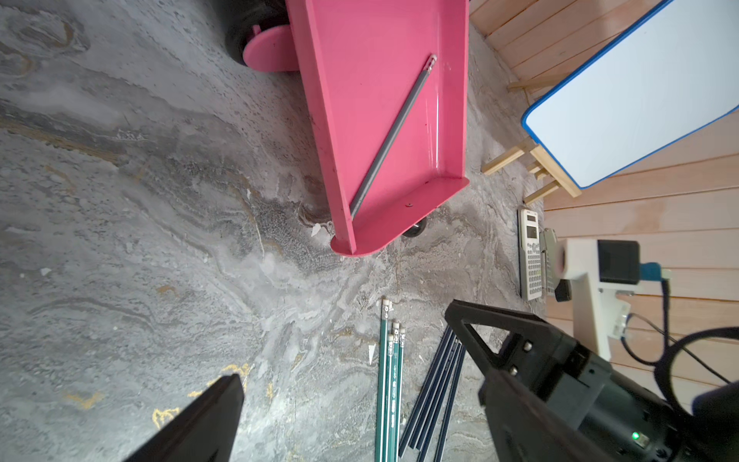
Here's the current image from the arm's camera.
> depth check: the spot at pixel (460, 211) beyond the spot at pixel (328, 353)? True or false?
true
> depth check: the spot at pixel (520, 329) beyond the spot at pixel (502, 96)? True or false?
false
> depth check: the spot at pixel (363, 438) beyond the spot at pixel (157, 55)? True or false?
true
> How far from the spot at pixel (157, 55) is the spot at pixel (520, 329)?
Just about 30.6cm.
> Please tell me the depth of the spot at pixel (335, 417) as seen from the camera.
Maybe 23.2cm.
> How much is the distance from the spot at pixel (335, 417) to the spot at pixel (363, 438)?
Roughly 4.3cm.
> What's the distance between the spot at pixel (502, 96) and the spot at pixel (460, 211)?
The distance is about 28.1cm.
